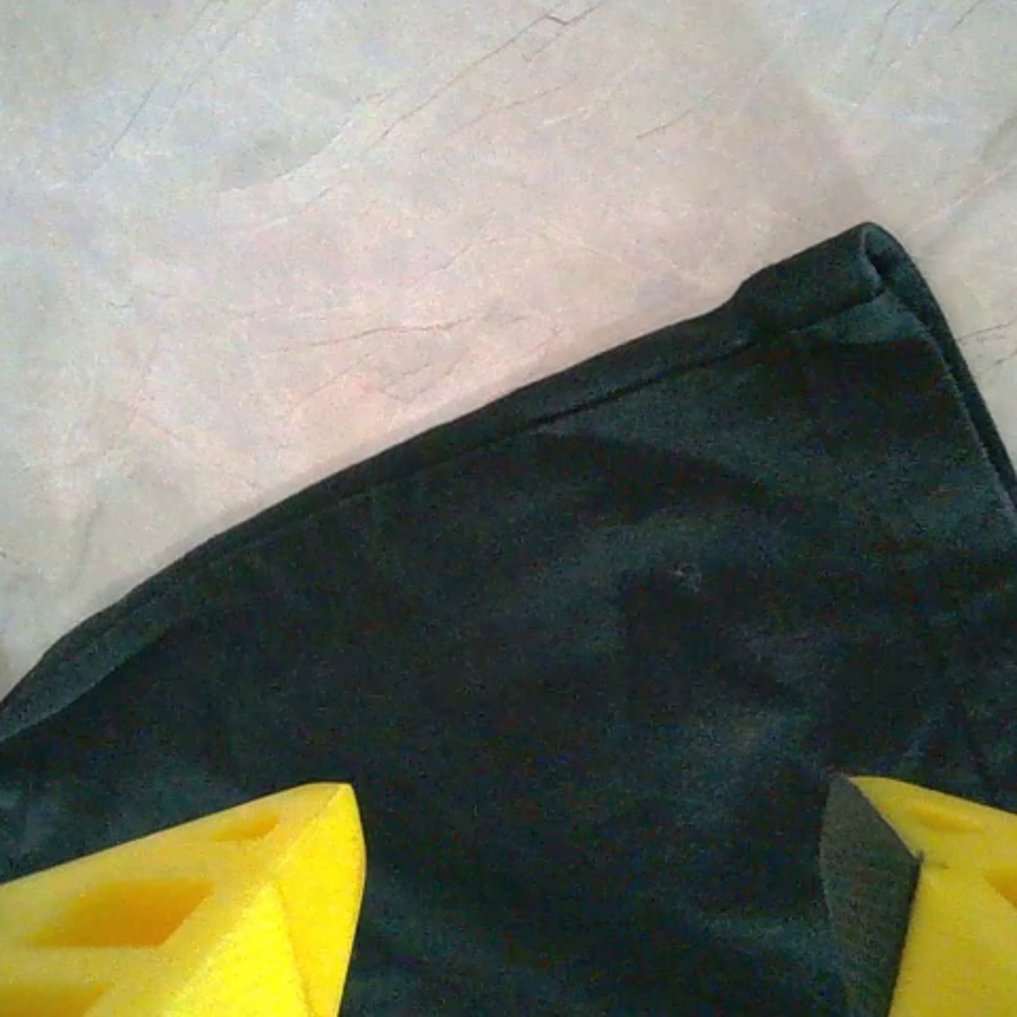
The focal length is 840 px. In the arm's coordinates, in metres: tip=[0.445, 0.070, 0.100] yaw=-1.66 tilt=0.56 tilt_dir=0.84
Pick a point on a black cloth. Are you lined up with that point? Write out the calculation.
Black cloth: at (585, 630)
Where the gripper would land: (778, 632)
Offset right in the image: about -0.044 m
Offset up in the image: about -0.005 m
Image right, in the arm's axes = (cos(yaw), sin(yaw)) = (cos(-1.66), sin(-1.66)) = (-0.089, -0.996)
Image up, in the arm's axes = (-sin(yaw), cos(yaw)) = (0.996, -0.089)
Move = offset right * image right + offset up * image up = -0.044 * (-0.089, -0.996) + (-0.005) * (0.996, -0.089) = (-0.001, 0.044) m
Goal = tip + move = (0.445, 0.070) + (-0.001, 0.044) = (0.444, 0.114) m
Length of the move = sqrt((-0.001)^2 + 0.044^2) = 0.044 m
Lined up (within 0.02 m)? 0.044 >= 0.02, so no
